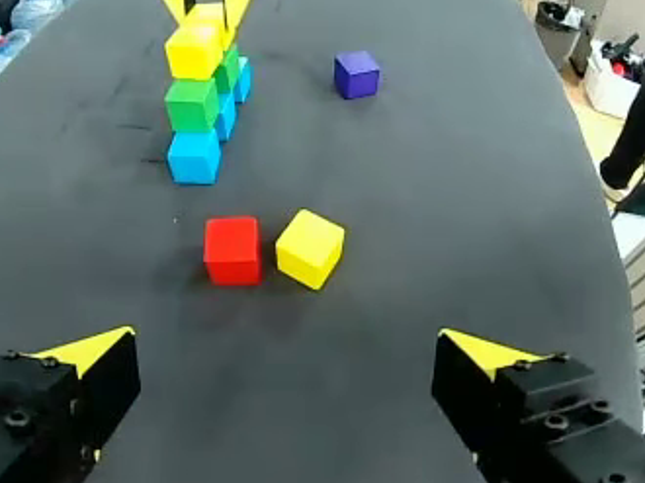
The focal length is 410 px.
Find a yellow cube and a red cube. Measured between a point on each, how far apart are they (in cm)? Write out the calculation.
Yellow cube: at (307, 249), depth ≈ 23.5 cm
Red cube: at (233, 245), depth ≈ 24.0 cm
Difference in the image plane ≈ 4.3 cm
Depth difference = 24.0 - 23.5 = 0.5 cm
Distance = √(difference in the image plane² + depth difference²) = √(4.3² + 0.5²) = 4.3 cm
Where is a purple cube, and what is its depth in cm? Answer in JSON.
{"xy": [354, 67], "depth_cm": 34.4}
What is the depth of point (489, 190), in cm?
29.2
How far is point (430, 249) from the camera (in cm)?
26.3
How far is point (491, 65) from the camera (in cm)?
39.8
